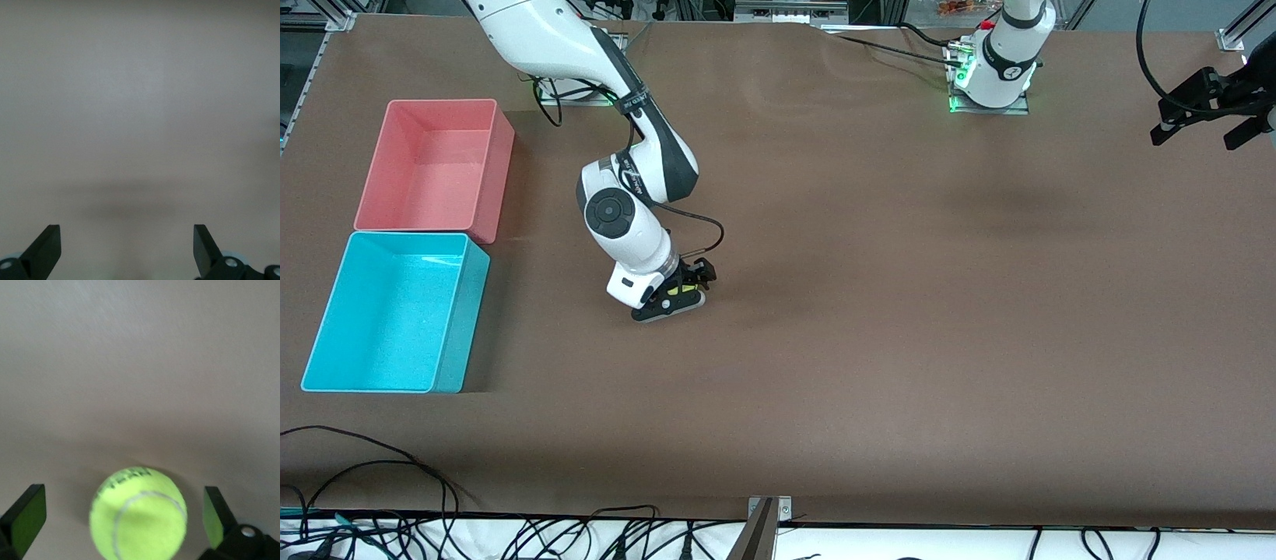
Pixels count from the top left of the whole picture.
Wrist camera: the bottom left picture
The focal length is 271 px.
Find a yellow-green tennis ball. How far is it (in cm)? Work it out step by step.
Location: (138, 511)
Endpoints: (89, 513), (186, 513)
Size in the image = 186 - 89 = 97 px
Actual size ~ 6.8 cm
Depth = focal length * actual size / size in the image = 271 * 6.8 / 97 = 19.0 cm
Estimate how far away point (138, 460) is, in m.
0.221
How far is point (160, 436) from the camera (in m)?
0.219
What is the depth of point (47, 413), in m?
0.225
